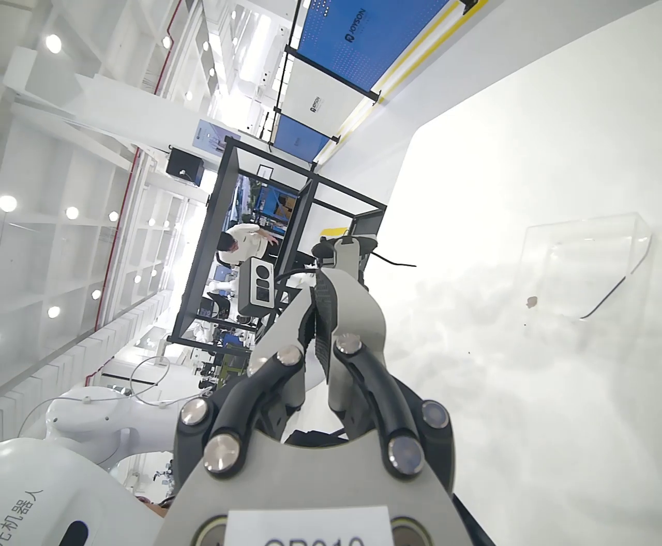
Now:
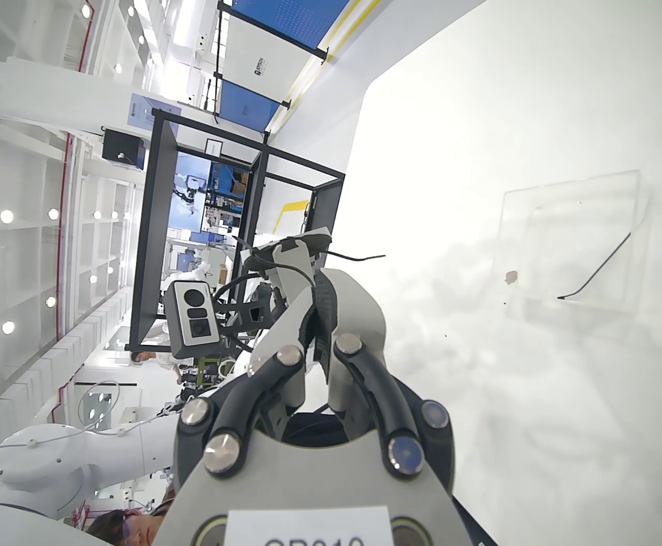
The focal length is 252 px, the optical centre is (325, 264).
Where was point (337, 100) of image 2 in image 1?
[382, 138]
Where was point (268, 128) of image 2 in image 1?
[316, 159]
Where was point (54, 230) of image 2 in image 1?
[111, 231]
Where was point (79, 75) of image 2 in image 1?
[155, 97]
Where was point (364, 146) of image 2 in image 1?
[406, 180]
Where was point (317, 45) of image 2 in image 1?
[371, 88]
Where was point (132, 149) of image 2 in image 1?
[193, 167]
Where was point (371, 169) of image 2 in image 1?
[411, 201]
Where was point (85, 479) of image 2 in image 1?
[121, 443]
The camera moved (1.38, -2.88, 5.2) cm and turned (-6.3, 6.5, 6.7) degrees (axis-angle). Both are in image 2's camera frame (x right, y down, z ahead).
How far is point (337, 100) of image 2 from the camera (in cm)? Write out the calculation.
Same point in image 1: (382, 138)
Lens distortion: small
Without the rotation = (382, 138) rotated by (6.3, -6.5, -6.7) degrees = (338, 99)
Disparity in x = 338 - 337 = 1 px, too small to triangulate
Depth by eye ~ 217.1 cm
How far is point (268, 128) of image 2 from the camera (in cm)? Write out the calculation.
Same point in image 1: (316, 159)
Lens distortion: small
Without the rotation = (316, 159) rotated by (6.3, -6.5, -6.7) degrees = (271, 127)
Disparity in x = 271 - 268 = 3 px, too small to triangulate
Depth by eye ~ 407.5 cm
